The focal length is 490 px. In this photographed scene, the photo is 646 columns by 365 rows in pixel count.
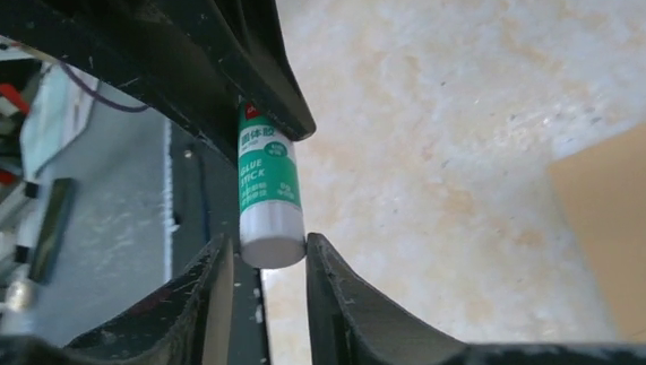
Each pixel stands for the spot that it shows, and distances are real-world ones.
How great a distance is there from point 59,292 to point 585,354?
73.7cm

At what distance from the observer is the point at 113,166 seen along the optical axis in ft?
2.110

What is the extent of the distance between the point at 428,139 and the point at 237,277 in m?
0.203

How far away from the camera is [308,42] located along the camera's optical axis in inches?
17.88

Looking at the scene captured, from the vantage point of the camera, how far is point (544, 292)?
0.268m

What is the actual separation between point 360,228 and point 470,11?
17.0 centimetres

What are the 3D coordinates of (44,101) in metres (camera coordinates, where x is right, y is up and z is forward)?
(-0.549, 0.161, 0.915)

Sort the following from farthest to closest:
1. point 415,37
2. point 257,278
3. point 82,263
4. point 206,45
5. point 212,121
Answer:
point 82,263 > point 257,278 > point 415,37 > point 212,121 > point 206,45

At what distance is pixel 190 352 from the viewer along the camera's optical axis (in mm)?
71

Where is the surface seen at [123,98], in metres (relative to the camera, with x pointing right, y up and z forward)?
(-0.290, 0.122, 0.687)

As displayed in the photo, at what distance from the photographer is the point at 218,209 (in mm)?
467

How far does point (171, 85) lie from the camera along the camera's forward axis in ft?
0.495

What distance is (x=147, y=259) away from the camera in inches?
20.59

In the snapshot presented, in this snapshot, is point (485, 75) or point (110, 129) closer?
point (485, 75)

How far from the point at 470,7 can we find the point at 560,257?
0.182 metres

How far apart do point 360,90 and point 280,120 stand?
24.8 centimetres

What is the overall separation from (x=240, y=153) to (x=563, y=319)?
19.5 centimetres

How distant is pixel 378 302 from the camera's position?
94 mm

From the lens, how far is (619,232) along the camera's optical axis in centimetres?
25.3

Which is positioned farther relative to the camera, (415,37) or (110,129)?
(110,129)

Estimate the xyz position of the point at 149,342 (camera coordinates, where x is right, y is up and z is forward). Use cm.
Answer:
(-2.5, -2.3, 6.9)

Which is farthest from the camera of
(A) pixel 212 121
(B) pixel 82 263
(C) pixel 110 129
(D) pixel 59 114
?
(D) pixel 59 114

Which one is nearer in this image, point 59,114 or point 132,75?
point 132,75
